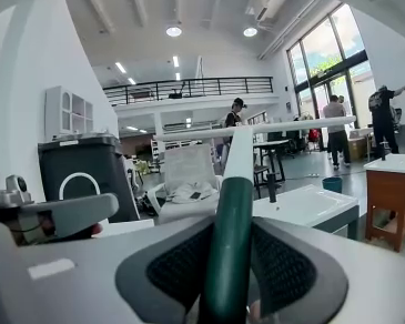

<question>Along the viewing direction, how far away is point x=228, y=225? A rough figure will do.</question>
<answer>0.1 metres</answer>
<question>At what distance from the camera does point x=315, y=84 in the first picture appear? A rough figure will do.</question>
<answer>4.2 metres</answer>
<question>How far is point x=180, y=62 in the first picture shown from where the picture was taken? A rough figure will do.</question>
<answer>5.9 metres</answer>
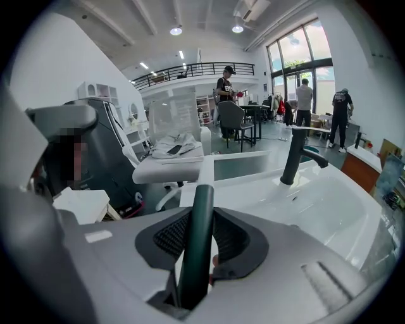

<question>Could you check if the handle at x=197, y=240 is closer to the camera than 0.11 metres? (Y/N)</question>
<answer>Y</answer>
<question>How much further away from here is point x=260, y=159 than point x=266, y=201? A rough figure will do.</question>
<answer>1.1 metres</answer>
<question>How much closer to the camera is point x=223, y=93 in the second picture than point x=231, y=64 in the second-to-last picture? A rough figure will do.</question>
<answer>4.6 metres</answer>
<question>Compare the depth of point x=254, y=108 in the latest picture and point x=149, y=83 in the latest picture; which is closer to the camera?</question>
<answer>Point x=254, y=108 in the latest picture</answer>
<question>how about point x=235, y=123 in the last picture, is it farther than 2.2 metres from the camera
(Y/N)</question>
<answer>N</answer>
